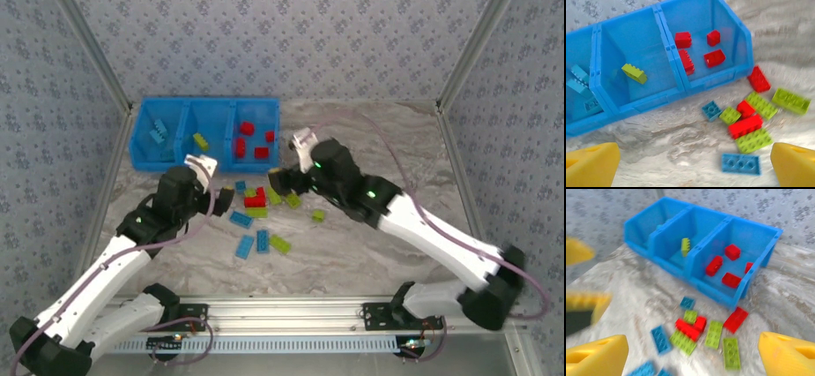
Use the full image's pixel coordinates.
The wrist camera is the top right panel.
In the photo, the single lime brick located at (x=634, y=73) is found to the left of the gripper.
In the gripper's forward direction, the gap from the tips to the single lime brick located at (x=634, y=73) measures 29.3 cm.
